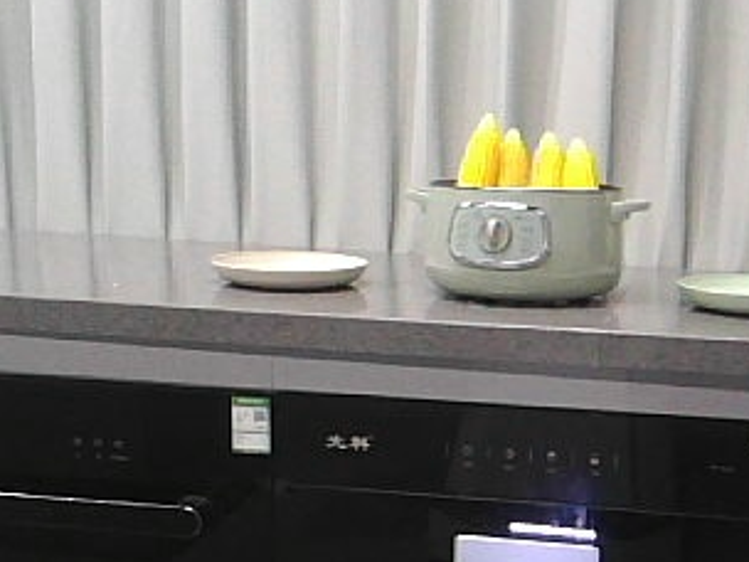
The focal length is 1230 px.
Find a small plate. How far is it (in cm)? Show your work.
Location: (264, 267)
Edge pixels: (218, 269), (363, 269)
Size in the image = 363 - 218 = 145 px
True size ≈ 17.2 cm
Depth = focal length * true size / size in the image = 1230 * 17.2 / 145 = 145.9 cm
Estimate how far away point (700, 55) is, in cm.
181.6
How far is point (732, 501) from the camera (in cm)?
132.8
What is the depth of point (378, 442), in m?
1.36
